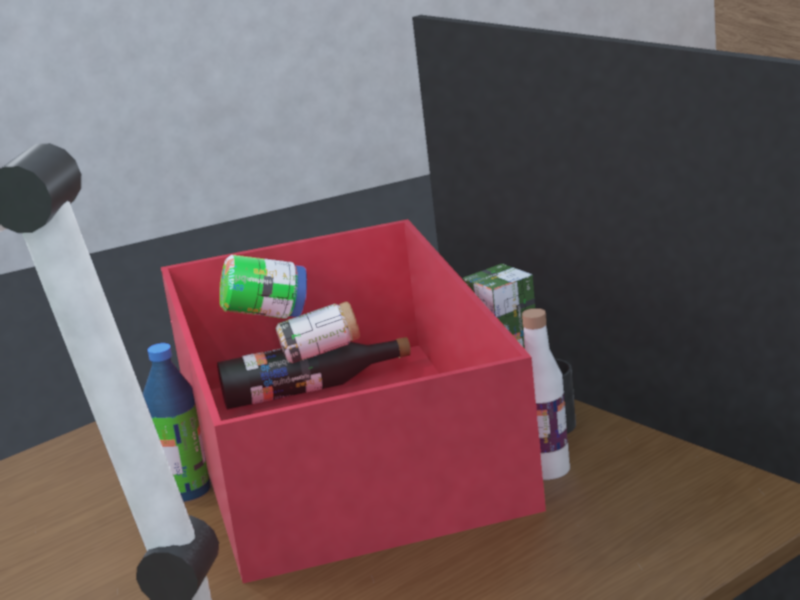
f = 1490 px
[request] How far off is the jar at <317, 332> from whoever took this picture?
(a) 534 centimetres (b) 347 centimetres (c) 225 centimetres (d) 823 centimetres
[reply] (c) 225 centimetres
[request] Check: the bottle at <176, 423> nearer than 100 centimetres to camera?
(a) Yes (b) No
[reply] (b) No
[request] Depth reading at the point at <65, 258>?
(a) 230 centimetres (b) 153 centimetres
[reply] (b) 153 centimetres
